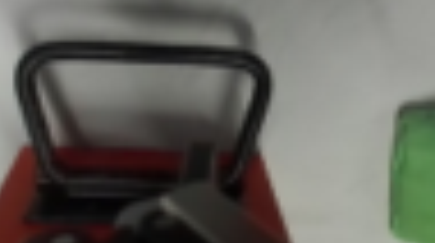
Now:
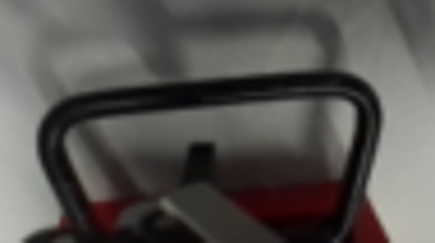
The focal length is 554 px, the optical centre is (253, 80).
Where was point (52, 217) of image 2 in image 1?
[11, 150]
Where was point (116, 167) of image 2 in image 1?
[69, 113]
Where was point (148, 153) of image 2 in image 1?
[96, 105]
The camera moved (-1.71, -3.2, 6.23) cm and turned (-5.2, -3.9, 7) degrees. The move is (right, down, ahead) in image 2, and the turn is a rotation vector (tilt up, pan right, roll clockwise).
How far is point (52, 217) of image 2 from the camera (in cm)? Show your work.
Same point in image 1: (11, 150)
Lens distortion: small
Corrected for the turn = (11, 150) rotated by (5.2, 3.9, -7) degrees = (63, 124)
Parallax in y = 124 − 217 = -93 px
Pixels from centre = 124 − 80 = 44 px
Depth = (focal length × move down − pixels from centre × move ahead) ÷ parallax = (554 × (-3.2) − 44 × 6.23) ÷ (-93) = (-1772.8 − 274.12) ÷ (-93) = -2046.92 ÷ (-93) = 22.0 cm
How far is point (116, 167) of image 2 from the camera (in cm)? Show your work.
Same point in image 1: (69, 113)
Lens distortion: small
Corrected for the turn = (69, 113) rotated by (5.2, 3.9, -7) degrees = (113, 82)
Parallax in y = 82 − 167 = -85 px
Pixels from centre = 82 − 80 = 2 px
Depth = (focal length × move down − pixels from centre × move ahead) ÷ parallax = (554 × (-3.2) − 2 × 6.23) ÷ (-85) = (-1772.8 − 12.46) ÷ (-85) = -1785.26 ÷ (-85) = 21.0 cm
